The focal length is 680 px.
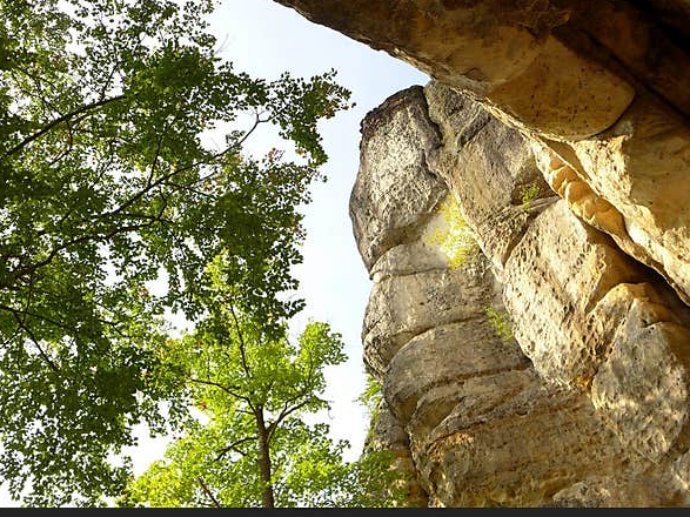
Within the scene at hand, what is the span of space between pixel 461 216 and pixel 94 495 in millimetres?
11484

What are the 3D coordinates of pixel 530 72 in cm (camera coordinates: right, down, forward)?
(204, -204, 748)

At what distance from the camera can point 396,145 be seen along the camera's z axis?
19578mm

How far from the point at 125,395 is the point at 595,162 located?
23.8 ft

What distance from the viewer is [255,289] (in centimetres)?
1065

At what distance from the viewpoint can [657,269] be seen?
31.6ft

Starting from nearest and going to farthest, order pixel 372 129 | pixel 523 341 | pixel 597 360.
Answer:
pixel 597 360 < pixel 523 341 < pixel 372 129

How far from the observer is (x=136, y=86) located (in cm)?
1058

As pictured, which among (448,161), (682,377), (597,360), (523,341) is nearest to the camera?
(682,377)

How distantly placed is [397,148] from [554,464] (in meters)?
10.4

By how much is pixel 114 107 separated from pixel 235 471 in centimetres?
965

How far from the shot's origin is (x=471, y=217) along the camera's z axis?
15.1 meters

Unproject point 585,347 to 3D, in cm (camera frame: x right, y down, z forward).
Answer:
(404, 149, 1146)

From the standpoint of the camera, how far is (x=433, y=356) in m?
15.9

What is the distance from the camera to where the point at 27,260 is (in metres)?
9.86

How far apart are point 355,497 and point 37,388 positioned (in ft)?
25.6

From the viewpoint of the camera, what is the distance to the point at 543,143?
947 centimetres

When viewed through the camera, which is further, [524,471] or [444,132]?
[444,132]

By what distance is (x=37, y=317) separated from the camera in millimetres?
10475

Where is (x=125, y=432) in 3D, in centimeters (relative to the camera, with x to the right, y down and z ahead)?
(-321, 255, 1003)

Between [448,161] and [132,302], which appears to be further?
[448,161]

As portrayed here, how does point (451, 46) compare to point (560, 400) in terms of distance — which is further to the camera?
point (560, 400)

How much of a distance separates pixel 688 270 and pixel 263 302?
19.6ft
